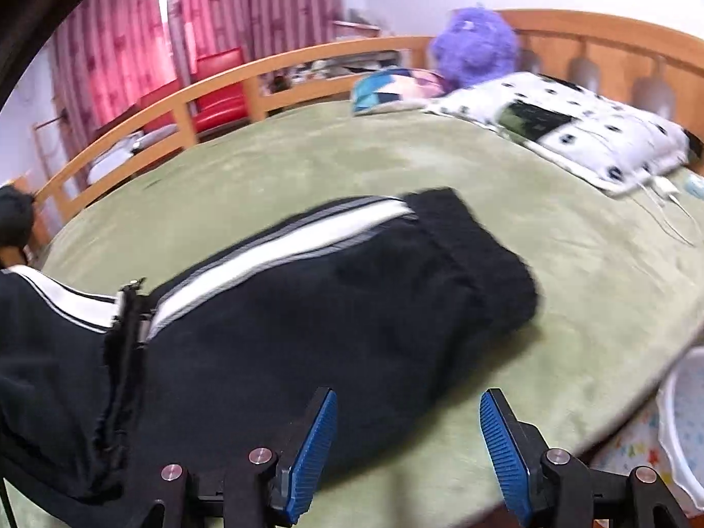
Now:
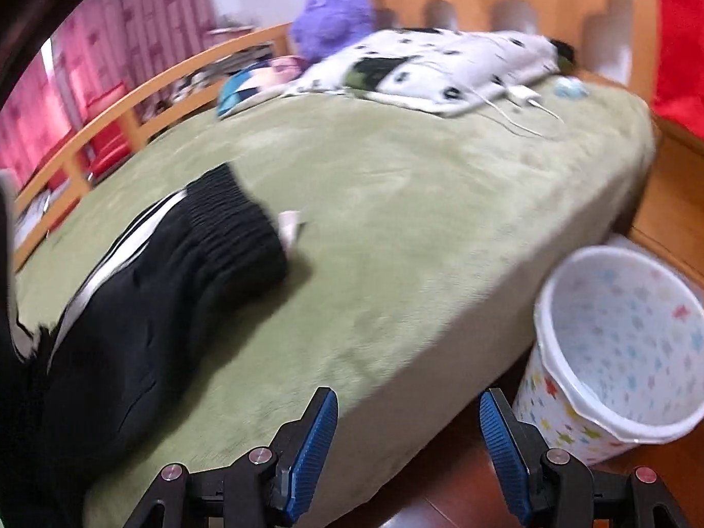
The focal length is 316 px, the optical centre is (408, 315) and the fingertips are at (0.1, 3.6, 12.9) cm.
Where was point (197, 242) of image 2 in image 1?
[469, 279]
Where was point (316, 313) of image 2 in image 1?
[551, 374]
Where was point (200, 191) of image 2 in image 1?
[433, 213]
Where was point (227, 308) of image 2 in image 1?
[480, 352]
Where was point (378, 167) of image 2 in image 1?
[571, 238]
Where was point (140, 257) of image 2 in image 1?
[342, 255]
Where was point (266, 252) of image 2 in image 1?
[531, 312]
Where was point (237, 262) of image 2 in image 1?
[510, 315]
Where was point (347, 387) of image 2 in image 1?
[566, 441]
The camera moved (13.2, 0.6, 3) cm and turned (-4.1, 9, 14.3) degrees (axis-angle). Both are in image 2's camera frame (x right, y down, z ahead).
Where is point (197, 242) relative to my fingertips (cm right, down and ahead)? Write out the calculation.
Match in image 1: (469, 279)
Lens distortion: too large to triangulate
Estimated depth ≈ 16.5 cm
Right of the camera ≈ -13.6 cm
Down from the camera ≈ -4.7 cm
From the fingertips = (right, down, depth) - fingertips = (-13.6, -4.7, 16.5) - (0.1, 3.6, 12.9) = (-13.7, -8.3, 3.6) cm
Would the fingertips close on that exact spot? no
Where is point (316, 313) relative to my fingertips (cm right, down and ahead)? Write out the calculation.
Match in image 1: (551, 374)
Lens distortion: too large to triangulate
Estimated depth ≈ 19.2 cm
Right of the camera ≈ -5.8 cm
Down from the camera ≈ -0.1 cm
From the fingertips = (right, down, depth) - fingertips = (-5.8, -0.1, 19.2) - (0.1, 3.6, 12.9) = (-5.9, -3.7, 6.3) cm
Would the fingertips close on that exact spot? no
